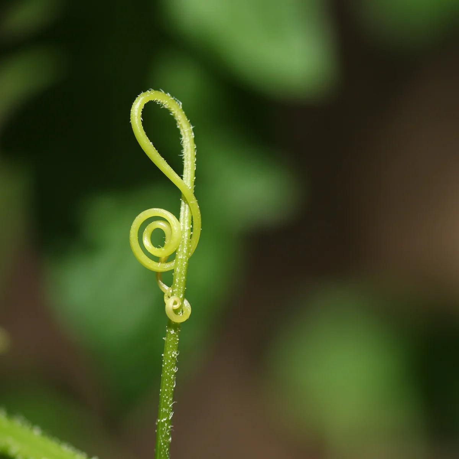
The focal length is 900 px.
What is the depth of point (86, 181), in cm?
16.6
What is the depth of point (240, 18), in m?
0.16
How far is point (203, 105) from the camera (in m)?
0.17
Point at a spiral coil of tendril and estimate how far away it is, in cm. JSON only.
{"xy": [170, 220], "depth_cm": 12.2}
